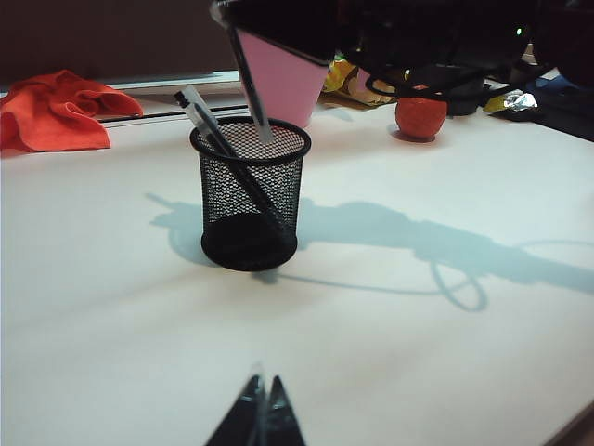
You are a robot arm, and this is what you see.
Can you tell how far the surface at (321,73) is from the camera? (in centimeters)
~56.9 centimeters
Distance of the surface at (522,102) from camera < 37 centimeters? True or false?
false
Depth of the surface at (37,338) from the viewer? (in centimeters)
~26.4 centimeters
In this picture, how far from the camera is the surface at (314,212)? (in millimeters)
~419 millimeters
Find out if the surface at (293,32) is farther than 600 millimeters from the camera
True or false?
false
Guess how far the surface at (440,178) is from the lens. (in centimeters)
~51.1 centimeters
